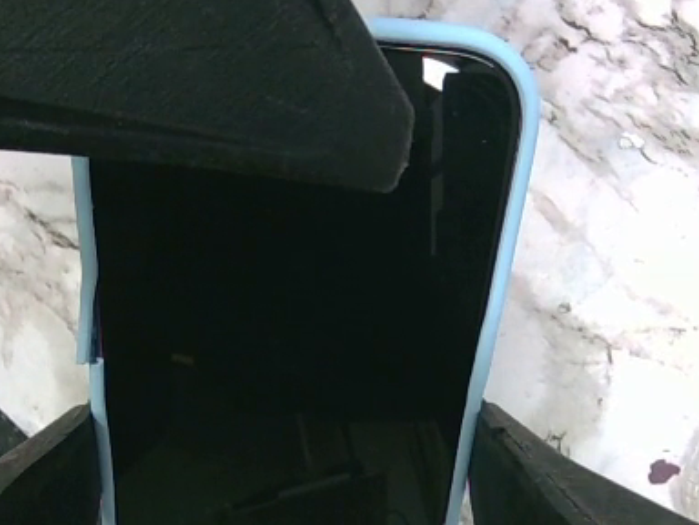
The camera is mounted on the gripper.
The spot at pixel (638, 205) is at a depth of 23.4 cm.
Looking at the spot at pixel (359, 124) and the spot at pixel (22, 385), the one further back is the spot at pixel (22, 385).
The spot at pixel (59, 507) lies at roughly 10.7 cm from the camera.
Seen from the camera, the spot at pixel (432, 263) lies at a depth of 12.4 cm.
The camera sees the spot at pixel (124, 299) at a depth of 12.4 cm.
Looking through the camera, the spot at pixel (230, 401) is about 13.1 cm away.
